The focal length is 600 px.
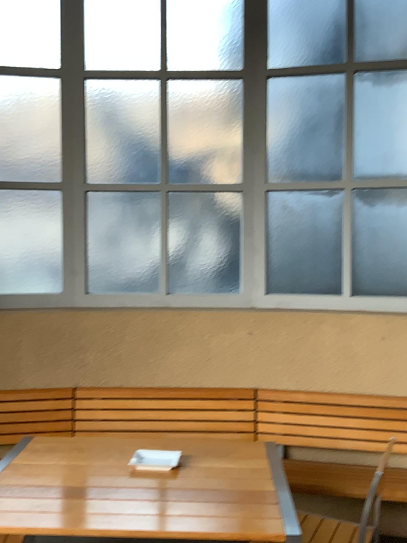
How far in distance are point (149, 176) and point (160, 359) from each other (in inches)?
44.8

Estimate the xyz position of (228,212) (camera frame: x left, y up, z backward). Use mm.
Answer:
(-155, 370, -3779)

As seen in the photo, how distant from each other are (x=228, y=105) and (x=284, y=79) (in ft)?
1.24

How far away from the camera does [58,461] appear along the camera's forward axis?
2.57 m

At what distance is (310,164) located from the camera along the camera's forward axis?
3722mm

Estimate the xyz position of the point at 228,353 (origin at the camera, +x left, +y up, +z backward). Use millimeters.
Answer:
(-148, -493, -3640)

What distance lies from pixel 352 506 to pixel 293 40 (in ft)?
9.09

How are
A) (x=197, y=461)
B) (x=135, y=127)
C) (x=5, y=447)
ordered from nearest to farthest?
1. (x=197, y=461)
2. (x=5, y=447)
3. (x=135, y=127)

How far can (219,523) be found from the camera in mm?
2038

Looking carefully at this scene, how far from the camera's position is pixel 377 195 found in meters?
3.64

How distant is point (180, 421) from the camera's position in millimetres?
3558

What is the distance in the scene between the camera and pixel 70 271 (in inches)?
148

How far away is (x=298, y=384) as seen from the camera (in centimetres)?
359

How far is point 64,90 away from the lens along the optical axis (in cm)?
369

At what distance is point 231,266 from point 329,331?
72 centimetres

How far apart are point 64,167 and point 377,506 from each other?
8.90 ft

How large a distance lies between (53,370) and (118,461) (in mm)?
1184

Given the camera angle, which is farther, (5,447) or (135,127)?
(135,127)

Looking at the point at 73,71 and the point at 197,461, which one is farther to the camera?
the point at 73,71

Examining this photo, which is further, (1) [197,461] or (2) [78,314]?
(2) [78,314]

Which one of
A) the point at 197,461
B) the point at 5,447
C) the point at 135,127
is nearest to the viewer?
the point at 197,461

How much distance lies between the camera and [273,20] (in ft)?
12.2

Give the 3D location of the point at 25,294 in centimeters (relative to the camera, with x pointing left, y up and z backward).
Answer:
(110, -14, -372)
